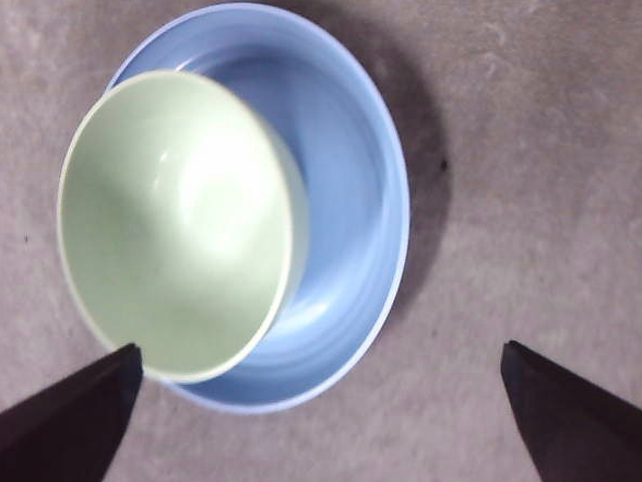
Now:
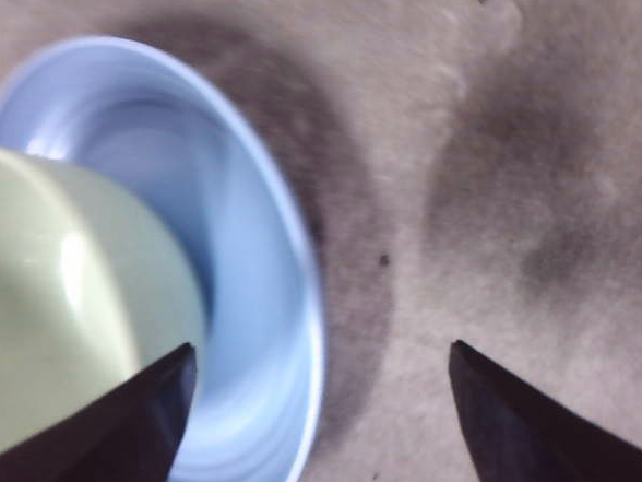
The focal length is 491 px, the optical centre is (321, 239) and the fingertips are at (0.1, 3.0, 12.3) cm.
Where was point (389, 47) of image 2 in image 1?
[449, 11]
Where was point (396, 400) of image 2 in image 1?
[452, 270]
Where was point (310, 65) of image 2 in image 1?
[389, 26]
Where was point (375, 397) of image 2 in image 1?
[434, 271]
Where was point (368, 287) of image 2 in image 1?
[431, 187]
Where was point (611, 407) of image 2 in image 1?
[608, 248]
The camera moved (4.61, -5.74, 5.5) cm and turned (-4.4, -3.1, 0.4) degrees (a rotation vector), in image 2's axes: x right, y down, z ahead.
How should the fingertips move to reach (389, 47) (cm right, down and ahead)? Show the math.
In image 1: (449, 11)
Lens distortion: small
Without the rotation = (449, 11) rotated by (4.4, 3.1, -0.4) degrees = (482, -42)
Shift in x = 482 - 389 = 93 px
Pixels from centre = 482 - 321 = 161 px
Depth = (focal length * move right - pixels from centre * move ahead) / shift = (491 * 4.61 - 161 * 5.5) / 93 = (2263.51 - 885.5) / 93 = 1378.01 / 93 = 14.8 cm
Right of the camera = (x - centre x) * depth / focal length = (389 - 321) * 14.8 / 491 = 2.0 cm
Down from the camera = (y - centre y) * depth / focal length = (47 - 239) * 14.8 / 491 = -5.8 cm
From the fingertips = (right, down, depth) - fingertips = (2.0, -5.8, 14.8) - (0.1, 3.0, 12.3) = (1.9, -8.8, 2.5) cm
Would closing now pinch that exact spot? no
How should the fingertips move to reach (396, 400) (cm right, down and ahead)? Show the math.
In image 1: (452, 270)
Lens distortion: small
Without the rotation = (452, 270) rotated by (4.4, 3.1, -0.4) degrees = (481, 231)
Shift in y = 231 - 400 = -169 px
Pixels from centre = 231 - 239 = -8 px
Depth = (focal length * move down - pixels from centre * move ahead) / shift = (491 * (-5.74) - (-8) * 5.5) / (-169) = (-2818.34 - (-44)) / (-169) = -2774.34 / (-169) = 16.4 cm
Right of the camera = (x - centre x) * depth / focal length = (396 - 321) * 16.4 / 491 = 2.5 cm
Down from the camera = (y - centre y) * depth / focal length = (400 - 239) * 16.4 / 491 = 5.4 cm
From the fingertips = (right, down, depth) - fingertips = (2.5, 5.4, 16.4) - (0.1, 3.0, 12.3) = (2.4, 2.4, 4.1) cm
Would closing now pinch that exact spot? no
